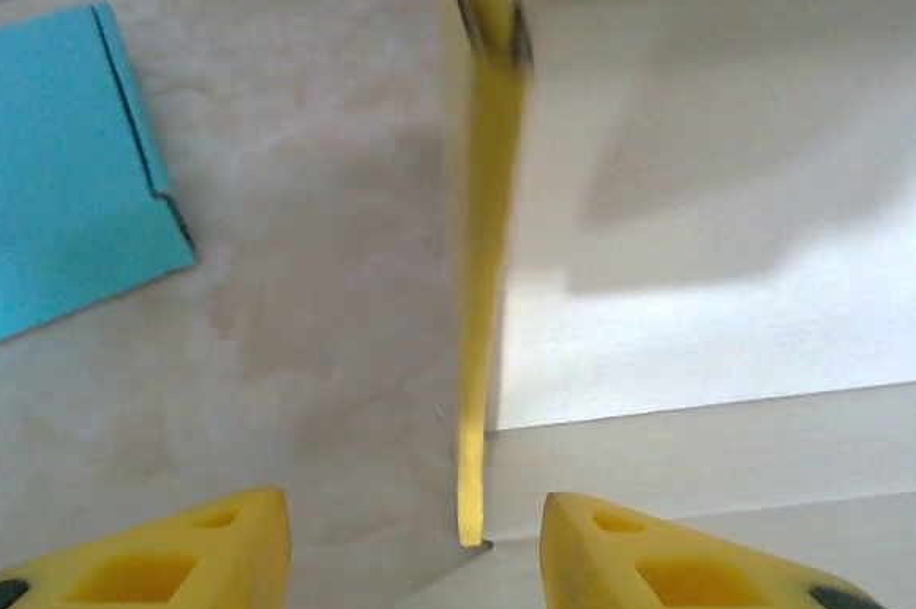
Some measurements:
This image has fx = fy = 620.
### Horizontal and vertical move so the jaws point at the teal box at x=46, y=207, in millimetres? Roughly is fine.
Move the gripper 116 mm to the left and 11 mm up.

### camera to the teal box distance pls
I need it in millimetres. Roughly is fine.
The teal box sits about 195 mm away.

